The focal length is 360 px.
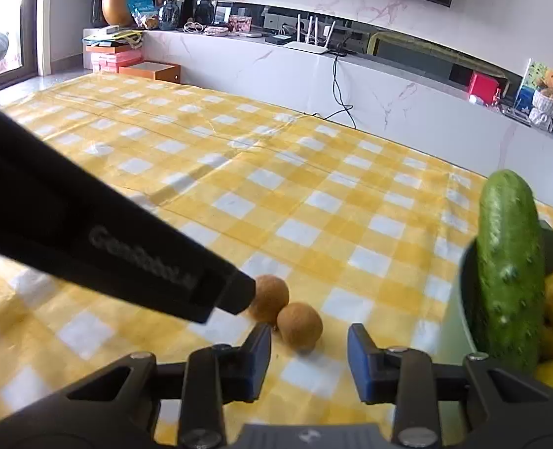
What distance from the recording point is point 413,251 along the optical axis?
298mm

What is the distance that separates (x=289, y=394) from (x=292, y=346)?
2.9cm

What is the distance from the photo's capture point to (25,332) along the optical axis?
0.18 m

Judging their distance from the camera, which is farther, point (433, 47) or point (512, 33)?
point (433, 47)

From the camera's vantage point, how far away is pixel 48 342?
184mm

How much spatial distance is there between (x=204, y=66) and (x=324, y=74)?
681 millimetres

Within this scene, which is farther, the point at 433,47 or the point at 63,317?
the point at 433,47

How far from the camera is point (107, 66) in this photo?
6.350 feet

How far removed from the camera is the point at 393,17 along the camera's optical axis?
5.103 ft

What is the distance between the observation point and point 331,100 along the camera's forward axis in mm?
1659

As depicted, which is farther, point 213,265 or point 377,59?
point 377,59

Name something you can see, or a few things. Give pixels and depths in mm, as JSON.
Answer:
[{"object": "cucumber", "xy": [508, 272], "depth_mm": 143}]

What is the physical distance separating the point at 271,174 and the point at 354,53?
62.81 inches

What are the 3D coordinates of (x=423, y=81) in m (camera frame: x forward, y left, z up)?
(1.496, -0.651, 0.660)

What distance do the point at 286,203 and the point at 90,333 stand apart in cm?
20.2

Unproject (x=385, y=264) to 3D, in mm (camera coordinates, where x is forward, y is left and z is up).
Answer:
(279, -84, -31)

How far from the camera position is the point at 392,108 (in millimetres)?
1553

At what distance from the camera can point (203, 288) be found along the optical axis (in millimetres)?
100
